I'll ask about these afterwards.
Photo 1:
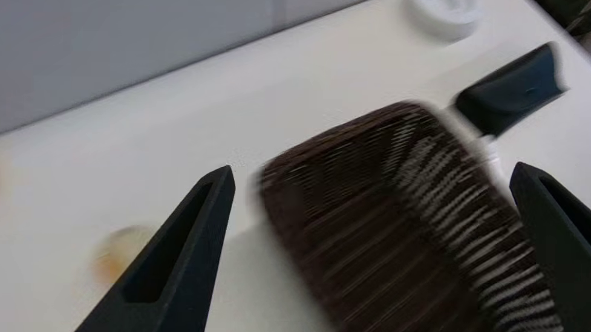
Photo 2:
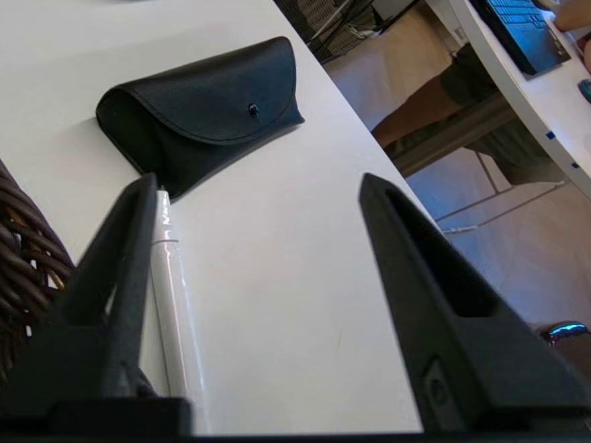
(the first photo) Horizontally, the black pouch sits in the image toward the right.
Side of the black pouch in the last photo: left.
